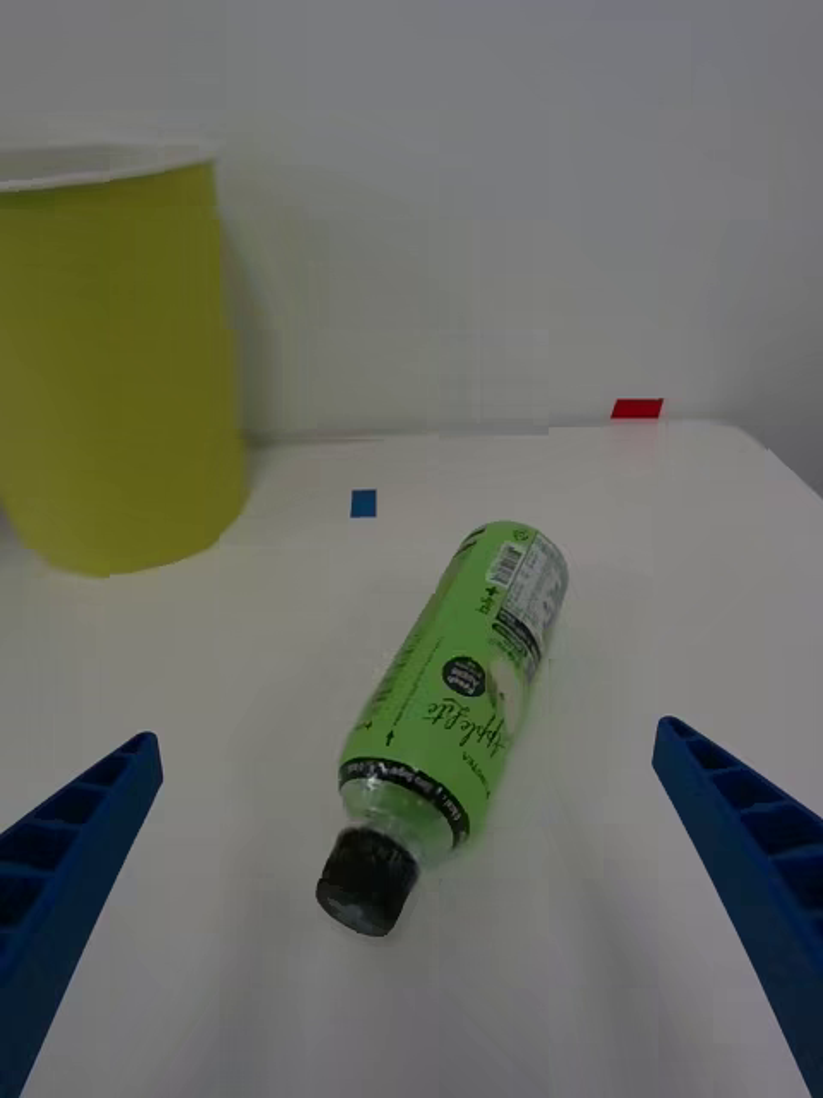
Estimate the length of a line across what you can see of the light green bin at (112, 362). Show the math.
Real size ≈ 27.8 cm
Opposite edges: (123, 144), (123, 573)
Apparent size = 573 − 144 = 429 px
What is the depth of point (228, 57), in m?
0.413
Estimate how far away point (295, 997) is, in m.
0.234
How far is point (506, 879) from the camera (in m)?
0.266
